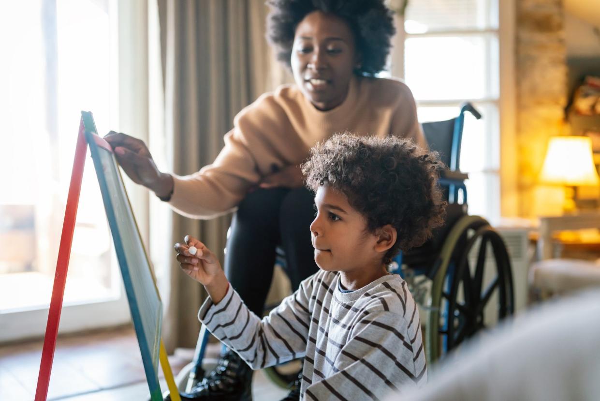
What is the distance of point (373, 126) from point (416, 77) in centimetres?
171

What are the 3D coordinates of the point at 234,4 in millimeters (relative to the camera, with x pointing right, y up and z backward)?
(-289, 867, -2502)

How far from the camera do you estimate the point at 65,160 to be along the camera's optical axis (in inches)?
97.7

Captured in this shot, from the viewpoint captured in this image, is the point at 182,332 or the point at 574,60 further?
the point at 574,60

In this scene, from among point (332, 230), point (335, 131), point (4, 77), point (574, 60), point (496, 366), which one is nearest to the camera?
point (496, 366)

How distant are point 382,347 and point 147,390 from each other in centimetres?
125

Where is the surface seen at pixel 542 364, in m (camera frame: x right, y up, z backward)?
(0.11, -0.08, -0.26)

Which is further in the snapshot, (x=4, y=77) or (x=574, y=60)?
(x=574, y=60)

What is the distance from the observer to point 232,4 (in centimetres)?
249

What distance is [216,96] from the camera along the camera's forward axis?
8.13ft

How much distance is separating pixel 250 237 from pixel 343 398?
27.2 inches

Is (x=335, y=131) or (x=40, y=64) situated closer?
(x=335, y=131)

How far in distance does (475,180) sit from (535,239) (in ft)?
1.53

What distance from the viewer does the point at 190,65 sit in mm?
2389

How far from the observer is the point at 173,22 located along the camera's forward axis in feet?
7.76

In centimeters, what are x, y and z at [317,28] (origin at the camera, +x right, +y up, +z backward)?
(5, 46, -152)

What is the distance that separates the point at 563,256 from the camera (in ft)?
10.8

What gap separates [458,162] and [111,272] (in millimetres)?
1710

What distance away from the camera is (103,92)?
103 inches

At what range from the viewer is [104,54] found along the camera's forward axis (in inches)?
104

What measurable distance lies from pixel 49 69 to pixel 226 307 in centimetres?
193

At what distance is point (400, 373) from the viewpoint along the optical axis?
818mm

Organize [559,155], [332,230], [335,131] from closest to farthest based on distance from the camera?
[332,230], [335,131], [559,155]
